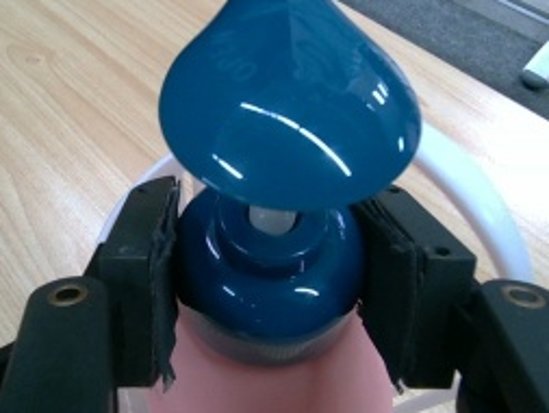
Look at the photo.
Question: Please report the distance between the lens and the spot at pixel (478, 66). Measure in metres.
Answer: 1.289 m

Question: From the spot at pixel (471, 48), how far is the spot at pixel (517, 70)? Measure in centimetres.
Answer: 12.7 cm

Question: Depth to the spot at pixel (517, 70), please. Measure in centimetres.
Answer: 129.7 cm

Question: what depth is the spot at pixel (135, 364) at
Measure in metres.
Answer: 0.074 m

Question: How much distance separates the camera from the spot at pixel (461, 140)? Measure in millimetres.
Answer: 306 mm

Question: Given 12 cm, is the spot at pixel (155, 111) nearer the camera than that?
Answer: no

